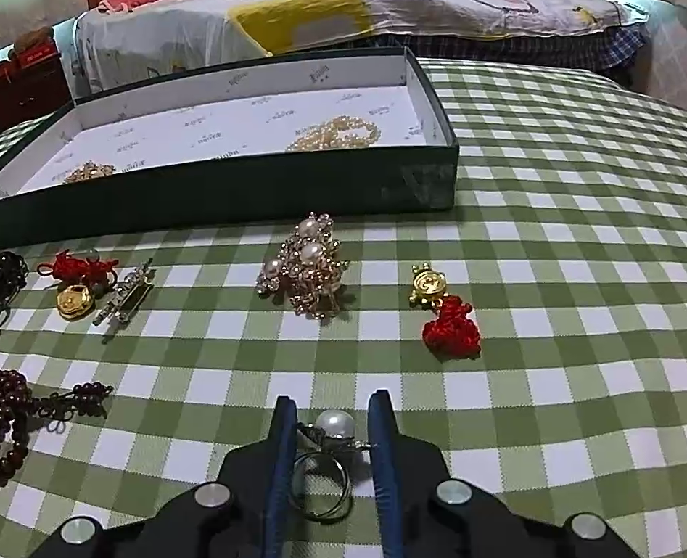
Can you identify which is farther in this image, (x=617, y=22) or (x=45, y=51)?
(x=45, y=51)

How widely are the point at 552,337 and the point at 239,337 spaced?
115 mm

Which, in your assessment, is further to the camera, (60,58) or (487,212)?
(60,58)

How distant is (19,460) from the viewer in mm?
118

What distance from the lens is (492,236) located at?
0.196 metres

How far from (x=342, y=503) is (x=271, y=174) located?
143mm

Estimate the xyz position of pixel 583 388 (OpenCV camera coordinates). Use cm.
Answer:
(8.1, 3.6, 13.0)

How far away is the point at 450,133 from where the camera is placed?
0.201 meters

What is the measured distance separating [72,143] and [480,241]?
14.71 inches

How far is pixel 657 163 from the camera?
25.4 centimetres

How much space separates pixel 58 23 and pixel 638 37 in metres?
2.562

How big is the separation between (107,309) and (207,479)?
86mm

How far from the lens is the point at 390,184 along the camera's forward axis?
0.201 meters

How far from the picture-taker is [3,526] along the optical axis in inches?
3.90

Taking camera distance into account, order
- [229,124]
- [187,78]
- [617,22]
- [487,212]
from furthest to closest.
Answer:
[617,22] → [187,78] → [229,124] → [487,212]

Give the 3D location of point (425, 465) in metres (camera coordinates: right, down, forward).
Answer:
(0.017, 0.039, 0.086)

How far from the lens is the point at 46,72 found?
1.596m

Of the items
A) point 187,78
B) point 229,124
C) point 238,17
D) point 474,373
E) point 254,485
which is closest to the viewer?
point 254,485

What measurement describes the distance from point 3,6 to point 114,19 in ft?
3.831

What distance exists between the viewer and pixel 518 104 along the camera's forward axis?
1.084ft

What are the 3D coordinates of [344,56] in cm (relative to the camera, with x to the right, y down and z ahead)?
(0.2, -19.1, 34.8)

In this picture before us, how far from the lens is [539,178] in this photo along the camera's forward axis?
0.235 m

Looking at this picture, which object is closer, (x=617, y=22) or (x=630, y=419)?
(x=630, y=419)
